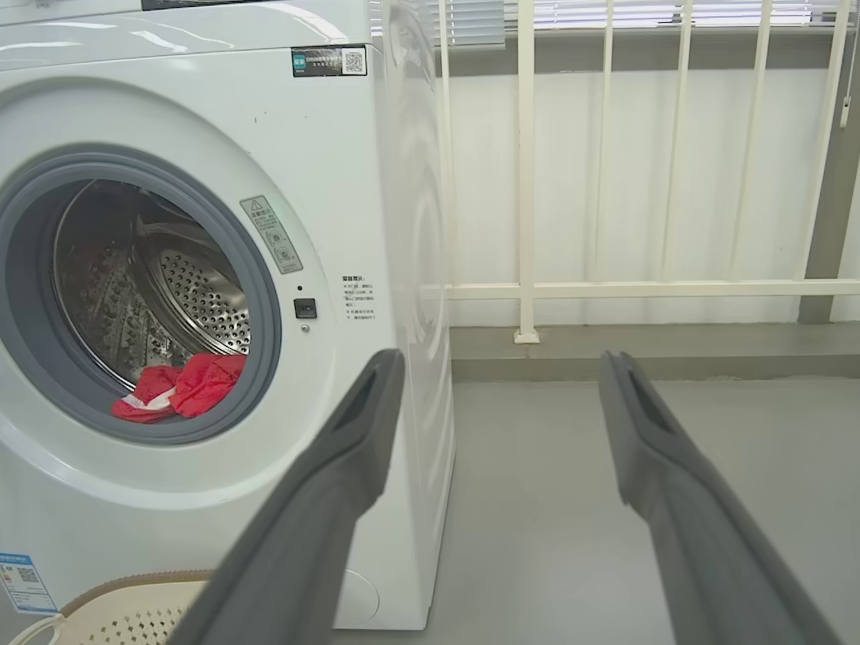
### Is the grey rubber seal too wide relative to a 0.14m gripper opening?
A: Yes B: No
A

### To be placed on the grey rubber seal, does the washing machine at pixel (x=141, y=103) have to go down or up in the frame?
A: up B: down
B

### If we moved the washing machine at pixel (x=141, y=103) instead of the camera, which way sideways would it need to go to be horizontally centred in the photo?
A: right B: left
A

